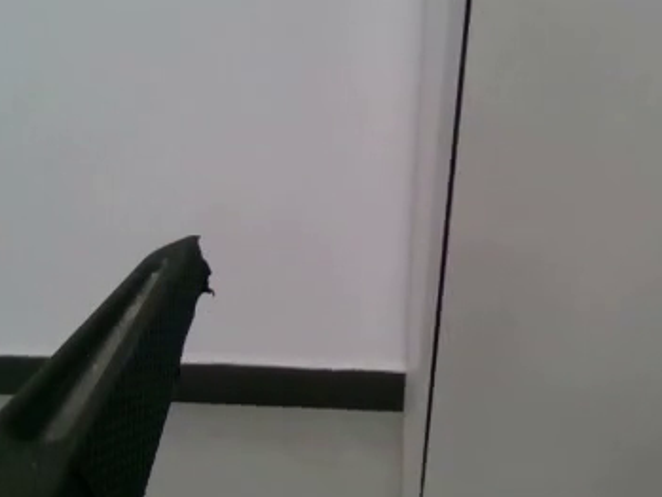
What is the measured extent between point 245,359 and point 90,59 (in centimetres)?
42.9

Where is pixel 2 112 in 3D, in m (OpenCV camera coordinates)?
(-0.376, -0.154, 0.744)

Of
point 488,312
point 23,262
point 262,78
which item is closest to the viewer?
point 488,312

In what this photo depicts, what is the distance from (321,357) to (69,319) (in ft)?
1.148

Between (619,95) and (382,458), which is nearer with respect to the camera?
(619,95)

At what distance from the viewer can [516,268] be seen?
1.490 feet

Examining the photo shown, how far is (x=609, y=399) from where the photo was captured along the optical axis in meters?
0.518

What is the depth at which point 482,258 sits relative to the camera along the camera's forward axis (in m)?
0.451

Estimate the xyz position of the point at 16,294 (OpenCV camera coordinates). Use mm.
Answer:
(-424, 64, 860)

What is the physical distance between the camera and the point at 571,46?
0.372 metres

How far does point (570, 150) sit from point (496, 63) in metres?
0.080

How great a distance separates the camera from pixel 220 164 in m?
0.748

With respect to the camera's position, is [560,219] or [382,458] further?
[382,458]

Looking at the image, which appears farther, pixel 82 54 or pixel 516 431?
pixel 82 54

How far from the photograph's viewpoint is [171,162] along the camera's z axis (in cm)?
75.3

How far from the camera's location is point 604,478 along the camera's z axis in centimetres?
57.5

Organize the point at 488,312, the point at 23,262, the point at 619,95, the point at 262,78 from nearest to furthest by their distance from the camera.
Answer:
the point at 619,95
the point at 488,312
the point at 262,78
the point at 23,262

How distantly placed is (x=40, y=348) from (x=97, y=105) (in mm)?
376

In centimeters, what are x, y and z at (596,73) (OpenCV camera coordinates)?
(16.7, -11.1, 37.8)

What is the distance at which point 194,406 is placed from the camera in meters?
0.918

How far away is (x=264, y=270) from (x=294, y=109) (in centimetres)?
21.6

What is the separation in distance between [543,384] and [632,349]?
0.080 metres

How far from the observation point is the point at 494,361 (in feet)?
1.643
